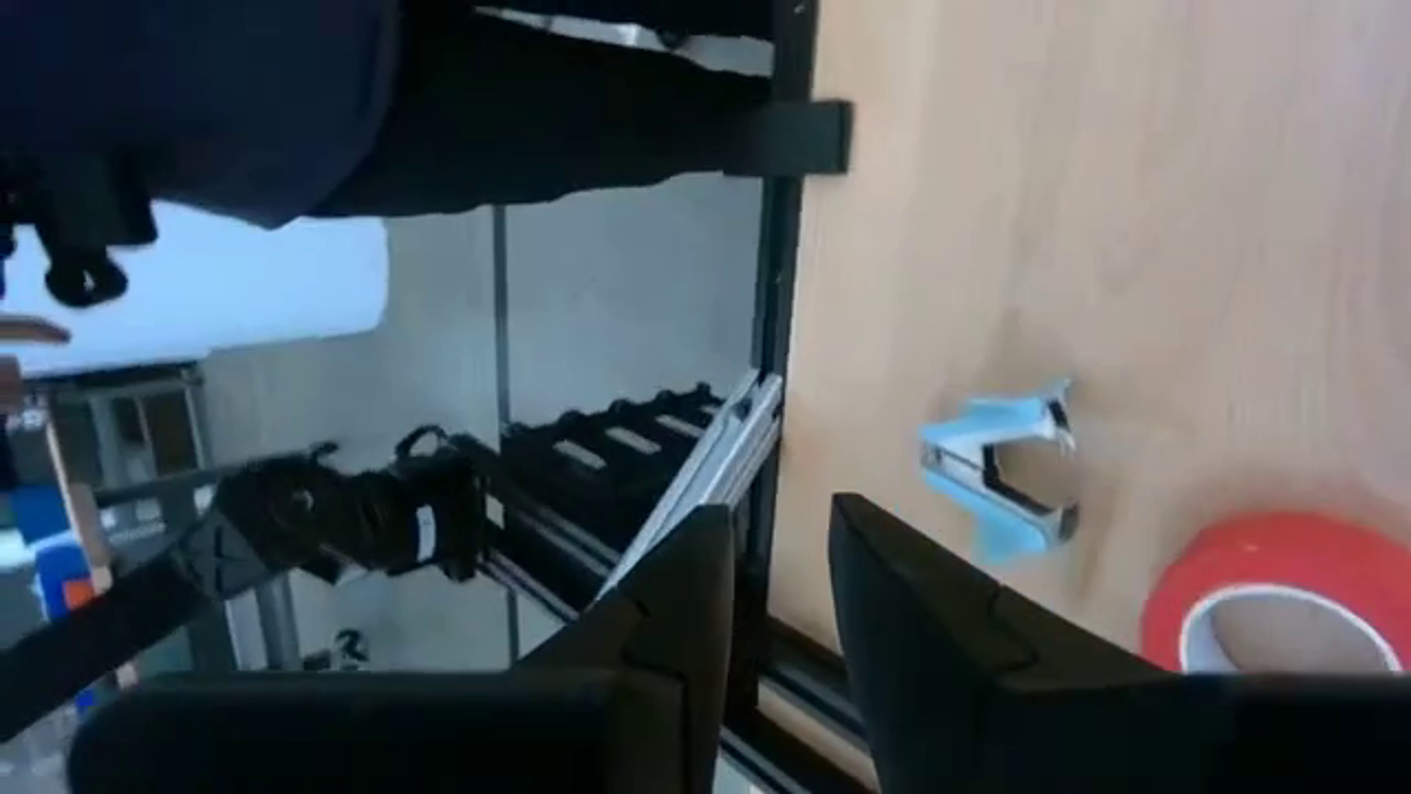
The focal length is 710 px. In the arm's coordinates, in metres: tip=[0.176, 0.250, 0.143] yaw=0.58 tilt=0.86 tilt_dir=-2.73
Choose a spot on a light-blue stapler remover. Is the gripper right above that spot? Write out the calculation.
Light-blue stapler remover: at (962, 459)
Going straight down, the gripper lands at: (1113, 395)
Offset right in the image: about -0.037 m
Offset up in the image: about -0.025 m
Image right, in the arm's axes = (cos(yaw), sin(yaw)) = (cos(0.58), sin(0.58)) = (0.836, 0.548)
Image up, in the arm's axes = (-sin(yaw), cos(yaw)) = (-0.548, 0.836)
Move = offset right * image right + offset up * image up = -0.037 * (0.836, 0.548) + (-0.025) * (-0.548, 0.836) = (-0.017, -0.041) m
New position = tip + move = (0.176, 0.250) + (-0.017, -0.041) = (0.159, 0.209) m
Length of the move = sqrt((-0.017)^2 + (-0.041)^2) = 0.044 m
Lined up (within 0.02 m)? 0.044 >= 0.02, so no
